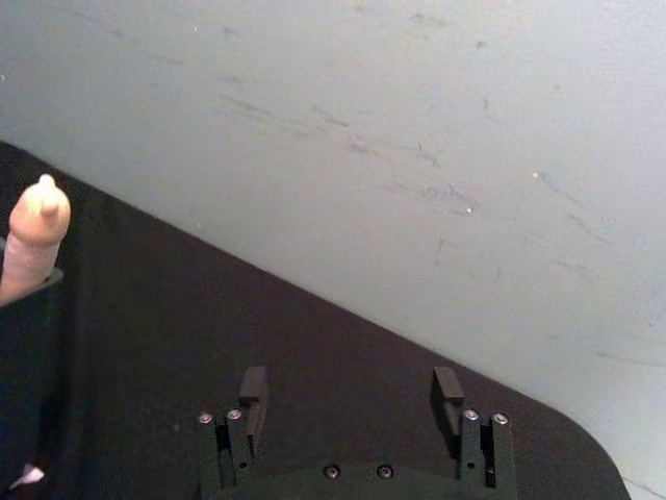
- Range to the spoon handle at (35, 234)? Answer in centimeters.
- 14.2 cm.
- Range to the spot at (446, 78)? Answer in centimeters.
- 35.1 cm.
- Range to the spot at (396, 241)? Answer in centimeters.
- 41.4 cm.
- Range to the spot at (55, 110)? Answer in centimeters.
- 47.5 cm.
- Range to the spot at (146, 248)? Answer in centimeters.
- 41.7 cm.
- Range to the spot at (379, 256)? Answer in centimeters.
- 42.5 cm.
